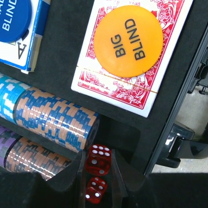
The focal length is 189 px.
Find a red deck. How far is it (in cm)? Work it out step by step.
Pixel: (118, 86)
Endpoints: (87, 28), (169, 59)
Apparent size = sqrt((169 - 87)^2 + (59 - 28)^2) = 88 px
True size ≈ 6.4 cm
Distance from the camera = focal length * true size / apparent size = 189 * 6.4 / 88 = 13.7 cm
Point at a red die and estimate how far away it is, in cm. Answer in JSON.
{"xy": [99, 159], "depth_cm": 12.9}
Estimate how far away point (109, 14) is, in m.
0.132
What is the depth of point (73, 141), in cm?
14.8
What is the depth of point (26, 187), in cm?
3.2
